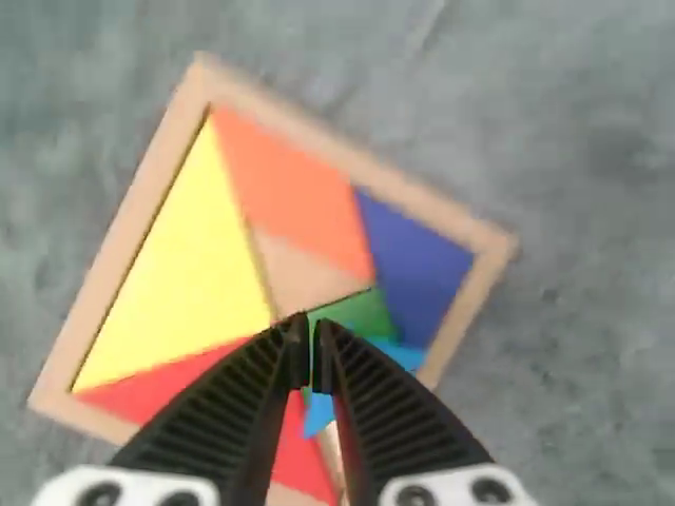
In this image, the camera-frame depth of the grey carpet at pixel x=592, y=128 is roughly 180 millimetres.
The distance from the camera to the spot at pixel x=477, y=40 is 172 millimetres.
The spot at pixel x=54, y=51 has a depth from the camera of 160 millimetres.
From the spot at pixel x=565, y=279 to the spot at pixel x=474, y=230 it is 46 millimetres.
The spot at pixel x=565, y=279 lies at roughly 188 millimetres from the camera.
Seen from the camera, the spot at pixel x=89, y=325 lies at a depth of 163 millimetres.
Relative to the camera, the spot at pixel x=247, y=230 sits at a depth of 164 millimetres.
